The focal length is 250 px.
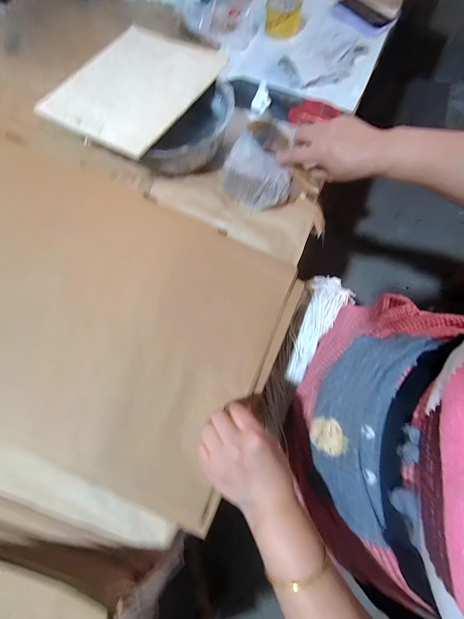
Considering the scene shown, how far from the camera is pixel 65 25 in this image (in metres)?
0.724

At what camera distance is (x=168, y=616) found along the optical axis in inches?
23.88

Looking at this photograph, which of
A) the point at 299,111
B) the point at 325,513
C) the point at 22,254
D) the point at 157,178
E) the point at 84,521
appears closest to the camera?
the point at 84,521

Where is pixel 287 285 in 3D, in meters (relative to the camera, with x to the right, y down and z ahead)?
(0.088, -0.038, 0.401)

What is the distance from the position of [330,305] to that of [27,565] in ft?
1.675

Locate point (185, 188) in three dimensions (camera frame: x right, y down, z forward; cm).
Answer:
(-8.5, -22.4, 46.5)

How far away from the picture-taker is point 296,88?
56.3cm

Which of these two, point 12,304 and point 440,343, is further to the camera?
point 12,304

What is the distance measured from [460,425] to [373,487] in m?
0.137

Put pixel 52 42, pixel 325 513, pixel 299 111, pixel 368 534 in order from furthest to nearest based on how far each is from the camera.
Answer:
pixel 52 42 → pixel 299 111 → pixel 325 513 → pixel 368 534

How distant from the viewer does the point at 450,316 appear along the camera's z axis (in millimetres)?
392

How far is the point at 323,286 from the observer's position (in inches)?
19.85

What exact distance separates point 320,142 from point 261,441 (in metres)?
0.381

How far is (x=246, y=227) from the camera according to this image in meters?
0.434

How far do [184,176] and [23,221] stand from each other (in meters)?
0.273

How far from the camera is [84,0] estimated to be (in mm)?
747

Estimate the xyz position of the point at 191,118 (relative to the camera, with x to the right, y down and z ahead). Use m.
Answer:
(-0.073, -0.345, 0.454)

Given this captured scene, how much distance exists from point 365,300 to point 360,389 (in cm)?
94.4

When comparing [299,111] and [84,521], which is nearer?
[84,521]

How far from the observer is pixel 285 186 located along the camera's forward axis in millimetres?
397

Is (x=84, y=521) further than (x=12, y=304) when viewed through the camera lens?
No

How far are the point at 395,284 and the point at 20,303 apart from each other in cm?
128.5

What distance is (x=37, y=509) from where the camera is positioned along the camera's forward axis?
0.306 meters
